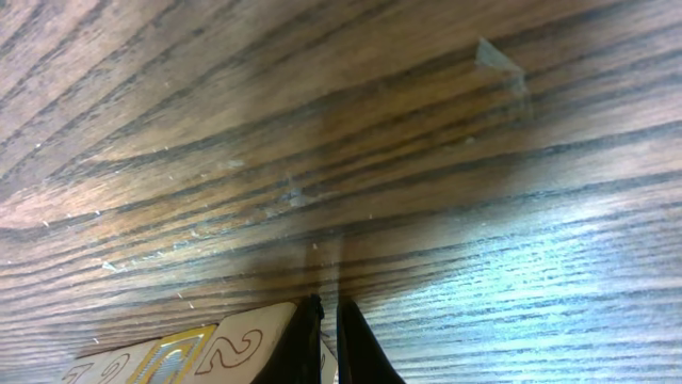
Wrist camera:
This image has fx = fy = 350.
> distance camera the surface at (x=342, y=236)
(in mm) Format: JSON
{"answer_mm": 88}
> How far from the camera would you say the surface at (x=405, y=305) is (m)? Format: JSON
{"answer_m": 0.09}
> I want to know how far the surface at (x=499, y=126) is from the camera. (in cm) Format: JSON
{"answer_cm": 7}
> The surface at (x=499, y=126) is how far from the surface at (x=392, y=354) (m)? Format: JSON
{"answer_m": 0.07}
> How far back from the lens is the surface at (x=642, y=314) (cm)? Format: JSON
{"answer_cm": 8}
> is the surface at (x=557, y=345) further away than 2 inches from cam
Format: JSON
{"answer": true}
